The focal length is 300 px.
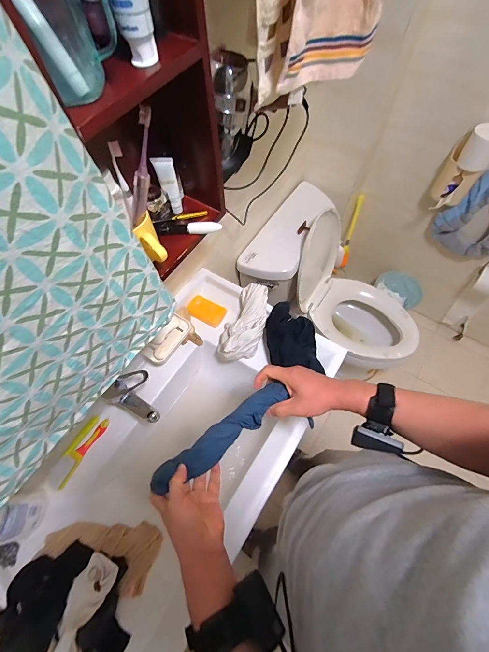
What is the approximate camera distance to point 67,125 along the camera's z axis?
26.6cm

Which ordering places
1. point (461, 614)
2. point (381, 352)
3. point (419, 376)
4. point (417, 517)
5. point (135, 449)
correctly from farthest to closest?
point (419, 376)
point (381, 352)
point (135, 449)
point (417, 517)
point (461, 614)

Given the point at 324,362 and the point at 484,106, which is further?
the point at 484,106

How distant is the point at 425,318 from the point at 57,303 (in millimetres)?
1797

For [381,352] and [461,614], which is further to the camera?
[381,352]

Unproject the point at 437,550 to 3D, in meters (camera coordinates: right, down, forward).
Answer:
(0.164, 0.192, 0.260)

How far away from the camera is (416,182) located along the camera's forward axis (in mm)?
1231

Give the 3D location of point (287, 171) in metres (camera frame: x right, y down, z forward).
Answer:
(0.164, -0.590, 1.165)

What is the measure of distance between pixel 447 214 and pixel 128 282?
4.176 ft

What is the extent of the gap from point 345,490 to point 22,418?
438mm

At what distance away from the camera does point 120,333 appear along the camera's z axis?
44.1 centimetres

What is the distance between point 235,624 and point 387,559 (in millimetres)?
198

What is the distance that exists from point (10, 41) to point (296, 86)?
15.66 inches

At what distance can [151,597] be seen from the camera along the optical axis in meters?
0.596

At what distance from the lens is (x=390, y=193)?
132.9cm

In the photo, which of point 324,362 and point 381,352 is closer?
point 324,362

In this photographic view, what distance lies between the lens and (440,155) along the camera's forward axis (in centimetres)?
109.7

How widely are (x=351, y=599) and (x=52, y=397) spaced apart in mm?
404

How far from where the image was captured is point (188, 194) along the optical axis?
627 millimetres

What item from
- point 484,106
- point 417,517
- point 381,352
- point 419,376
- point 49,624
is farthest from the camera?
point 419,376

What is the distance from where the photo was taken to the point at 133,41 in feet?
1.075

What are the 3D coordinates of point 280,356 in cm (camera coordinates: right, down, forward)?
(8.6, 7.2, 73.0)

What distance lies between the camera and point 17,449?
392 millimetres
